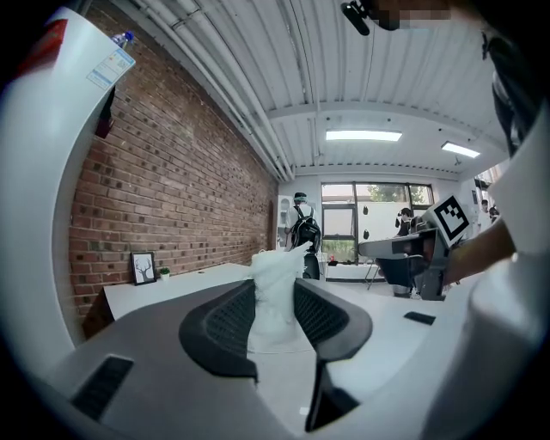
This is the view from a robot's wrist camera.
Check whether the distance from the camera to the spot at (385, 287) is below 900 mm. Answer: no
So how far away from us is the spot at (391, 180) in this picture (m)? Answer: 2.605
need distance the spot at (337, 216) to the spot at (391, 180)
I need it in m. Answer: 1.750
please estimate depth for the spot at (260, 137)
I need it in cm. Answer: 175.3
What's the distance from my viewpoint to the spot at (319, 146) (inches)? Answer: 94.0
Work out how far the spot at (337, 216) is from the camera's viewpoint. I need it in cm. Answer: 317.0
